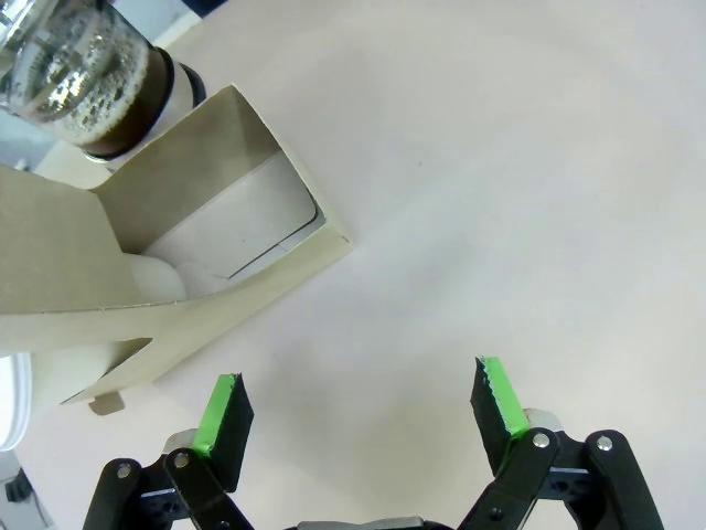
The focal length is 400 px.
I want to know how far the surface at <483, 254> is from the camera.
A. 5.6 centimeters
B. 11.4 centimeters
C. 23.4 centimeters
C.
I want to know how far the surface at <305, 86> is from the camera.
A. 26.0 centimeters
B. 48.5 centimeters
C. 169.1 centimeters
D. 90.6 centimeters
A.
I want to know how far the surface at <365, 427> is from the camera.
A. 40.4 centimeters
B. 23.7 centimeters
B.
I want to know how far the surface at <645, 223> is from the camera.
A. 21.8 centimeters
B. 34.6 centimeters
A.
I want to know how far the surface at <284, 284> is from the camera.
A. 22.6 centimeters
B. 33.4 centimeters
A.
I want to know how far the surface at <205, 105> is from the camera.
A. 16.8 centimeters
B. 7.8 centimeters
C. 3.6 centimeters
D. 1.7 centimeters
A.
